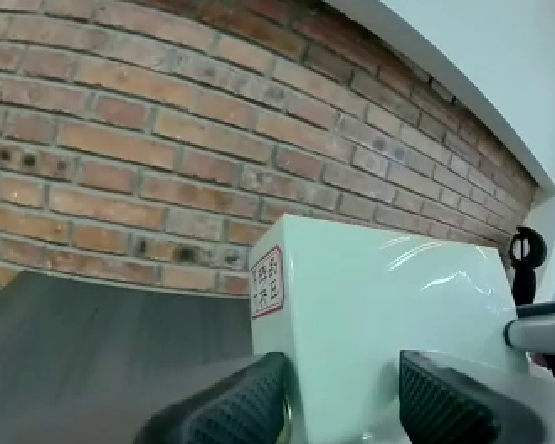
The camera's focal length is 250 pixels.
Quick one: depth of the point at (162, 263)? Report lengths in centimeters. Answer in JSON.
Answer:
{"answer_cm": 52.0}
Of the two, the point at (140, 125) and the box @ (374, 290), which one is farther back? Answer in JSON.
Answer:
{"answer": "point at (140, 125)"}
In this picture, how far from the camera is the point at (533, 86)? Report lengths in centimeters. Answer in JSON.
Answer:
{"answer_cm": 54.4}
